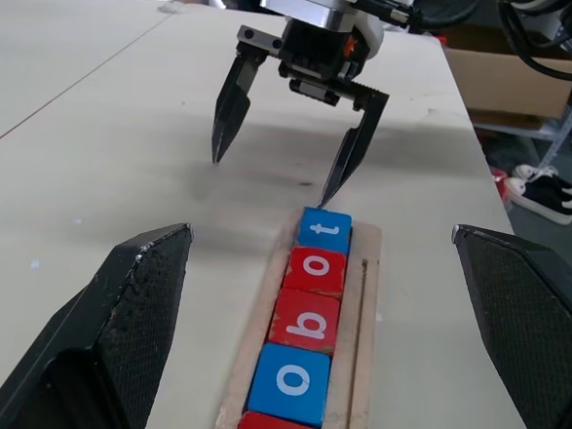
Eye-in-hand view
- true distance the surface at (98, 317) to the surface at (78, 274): 15.7 cm
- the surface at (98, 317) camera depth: 6.1 cm
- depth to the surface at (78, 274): 19.7 cm
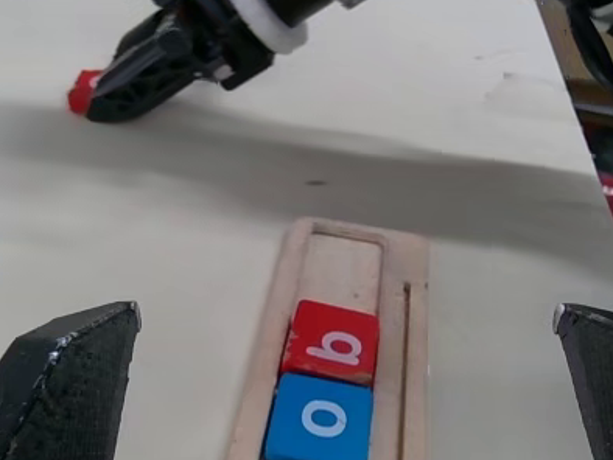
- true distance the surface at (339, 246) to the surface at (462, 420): 8.8 cm
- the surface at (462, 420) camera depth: 20.0 cm
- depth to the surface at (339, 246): 25.7 cm
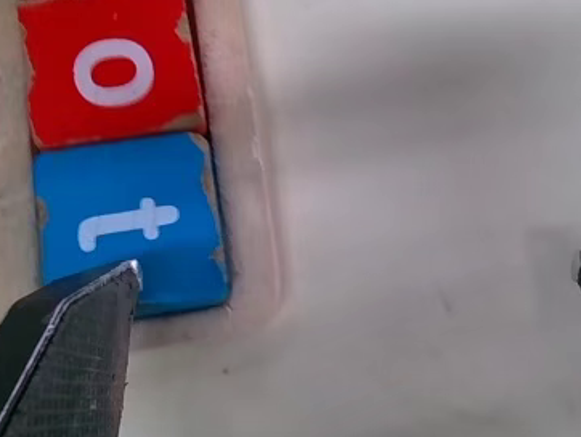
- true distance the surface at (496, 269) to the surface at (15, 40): 10.1 cm
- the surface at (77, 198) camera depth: 10.9 cm
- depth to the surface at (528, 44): 13.0 cm
